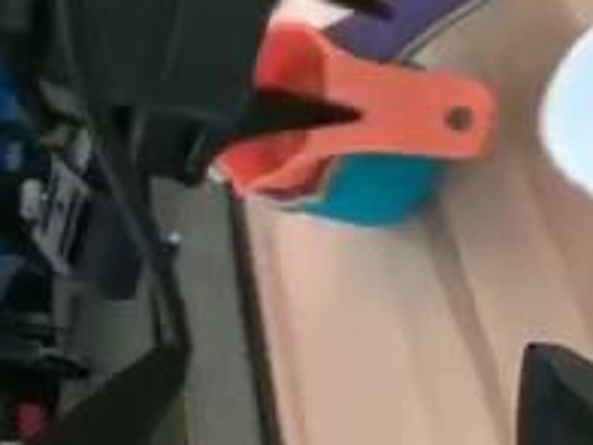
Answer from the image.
Comparing the spot at x=476, y=198 and the spot at x=4, y=428, the smaller distance from the camera belongs to the spot at x=476, y=198.
Measured from the camera, the spot at x=446, y=404 is 39.4 cm away.
Measured from the camera, the farther of the spot at x=113, y=443 and the spot at x=494, y=68 is the spot at x=494, y=68.
Of the spot at x=68, y=228 and the spot at x=68, y=361, the one sitting further away is the spot at x=68, y=361.
